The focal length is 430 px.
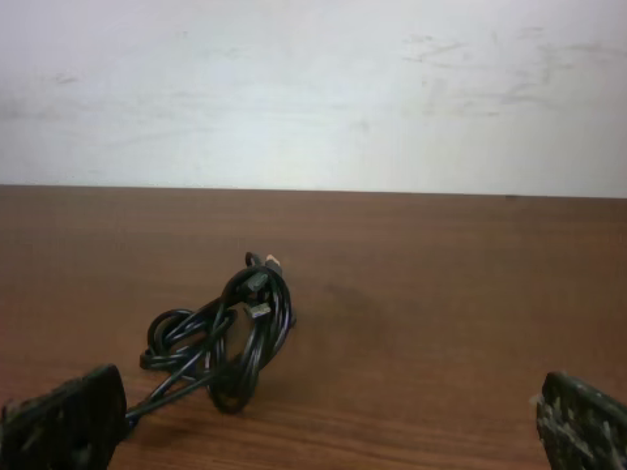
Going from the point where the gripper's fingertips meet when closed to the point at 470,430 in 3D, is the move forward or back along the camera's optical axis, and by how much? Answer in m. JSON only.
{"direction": "forward", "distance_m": 0.180}

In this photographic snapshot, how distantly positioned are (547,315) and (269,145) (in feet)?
1.43

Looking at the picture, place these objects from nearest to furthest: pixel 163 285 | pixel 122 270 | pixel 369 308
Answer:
pixel 369 308 < pixel 163 285 < pixel 122 270

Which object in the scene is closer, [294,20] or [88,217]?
[294,20]

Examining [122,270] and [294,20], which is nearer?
[122,270]

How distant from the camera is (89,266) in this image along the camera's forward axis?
0.50 meters

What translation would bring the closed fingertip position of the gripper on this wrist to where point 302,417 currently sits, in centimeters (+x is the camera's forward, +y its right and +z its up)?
(20.2, -1.2, -9.3)

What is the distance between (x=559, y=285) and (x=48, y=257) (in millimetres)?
576

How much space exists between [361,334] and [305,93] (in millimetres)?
362

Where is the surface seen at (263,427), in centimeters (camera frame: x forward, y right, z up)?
(29.2, -3.4, -13.2)

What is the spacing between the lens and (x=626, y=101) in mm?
500

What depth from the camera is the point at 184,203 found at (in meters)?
0.65

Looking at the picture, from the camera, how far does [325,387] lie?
31.8cm

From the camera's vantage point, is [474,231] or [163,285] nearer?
[163,285]

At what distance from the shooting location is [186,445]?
0.28 meters

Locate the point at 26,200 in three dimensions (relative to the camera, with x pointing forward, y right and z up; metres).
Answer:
(0.702, -0.461, 0.056)

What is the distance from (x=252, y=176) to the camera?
66.6 centimetres

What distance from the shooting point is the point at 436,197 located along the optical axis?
0.60 metres

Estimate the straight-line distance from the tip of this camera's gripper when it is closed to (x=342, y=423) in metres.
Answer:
0.22

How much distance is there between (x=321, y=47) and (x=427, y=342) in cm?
40.1

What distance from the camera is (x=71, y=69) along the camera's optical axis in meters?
0.65

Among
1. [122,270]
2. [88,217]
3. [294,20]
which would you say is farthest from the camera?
[88,217]

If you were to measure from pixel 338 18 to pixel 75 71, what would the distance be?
406mm

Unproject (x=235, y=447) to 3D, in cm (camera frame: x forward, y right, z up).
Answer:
(28.0, -5.1, -14.0)

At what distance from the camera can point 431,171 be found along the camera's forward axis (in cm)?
59.8

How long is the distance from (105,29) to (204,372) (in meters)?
0.54

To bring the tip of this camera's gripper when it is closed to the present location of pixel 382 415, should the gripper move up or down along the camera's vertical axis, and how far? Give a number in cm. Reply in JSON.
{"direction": "down", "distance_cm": 9.1}
